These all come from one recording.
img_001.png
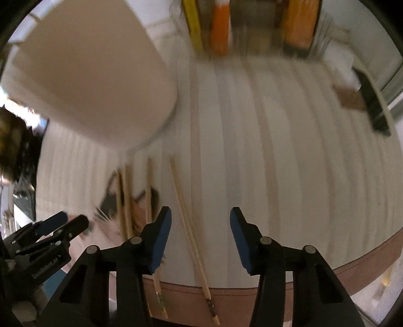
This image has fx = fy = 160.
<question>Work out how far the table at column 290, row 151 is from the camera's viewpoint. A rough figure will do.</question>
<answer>168 millimeters</answer>
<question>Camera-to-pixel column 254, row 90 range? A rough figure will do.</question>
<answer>191 millimeters</answer>
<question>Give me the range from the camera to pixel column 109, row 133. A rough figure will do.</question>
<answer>153 millimeters</answer>
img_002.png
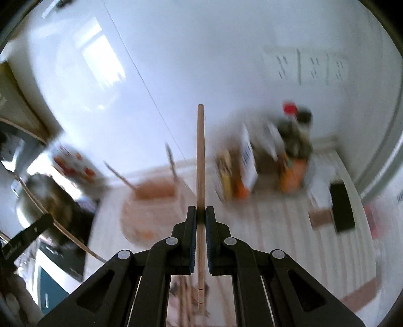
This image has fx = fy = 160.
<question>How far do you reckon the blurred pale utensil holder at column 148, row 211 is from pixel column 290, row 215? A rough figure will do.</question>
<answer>340 millimeters</answer>
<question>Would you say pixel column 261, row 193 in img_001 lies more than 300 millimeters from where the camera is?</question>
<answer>no</answer>
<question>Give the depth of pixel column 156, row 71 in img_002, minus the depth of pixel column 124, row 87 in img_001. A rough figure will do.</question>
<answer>150 millimeters</answer>
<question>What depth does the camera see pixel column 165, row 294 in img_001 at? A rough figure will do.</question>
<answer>166 millimeters</answer>
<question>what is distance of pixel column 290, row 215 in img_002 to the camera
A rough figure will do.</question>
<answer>346 millimeters</answer>
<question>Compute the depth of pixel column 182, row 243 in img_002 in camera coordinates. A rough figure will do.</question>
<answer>73 millimeters</answer>
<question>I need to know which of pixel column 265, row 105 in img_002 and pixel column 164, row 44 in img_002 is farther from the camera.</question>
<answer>pixel column 265, row 105 in img_002</answer>
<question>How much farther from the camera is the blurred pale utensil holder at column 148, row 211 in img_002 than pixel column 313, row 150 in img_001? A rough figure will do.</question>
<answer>80 millimeters</answer>
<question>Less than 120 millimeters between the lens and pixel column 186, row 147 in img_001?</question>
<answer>no</answer>
